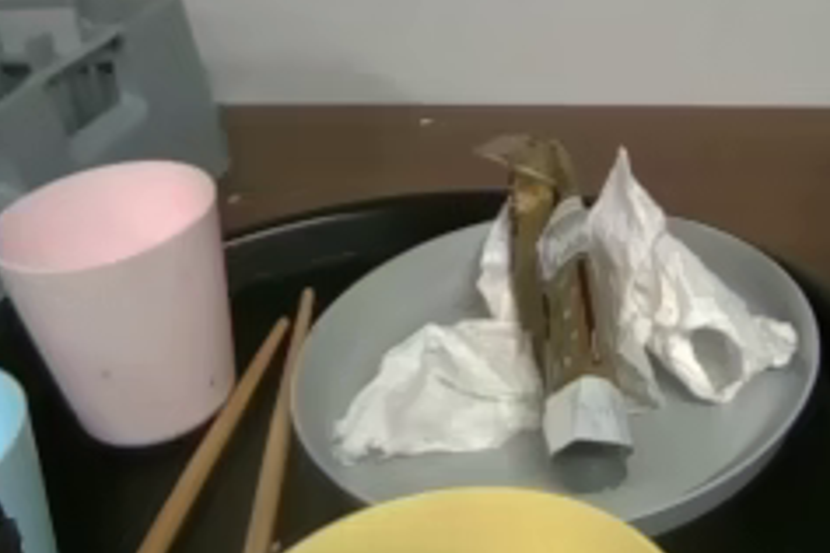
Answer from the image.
1. Counting pixel columns from the left edge, does the pink cup come after the middle column? Format: JSON
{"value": "no"}
2. After a horizontal flip (left swapped with right), which half of the image would the pink cup be in, right or left? Format: JSON
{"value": "right"}
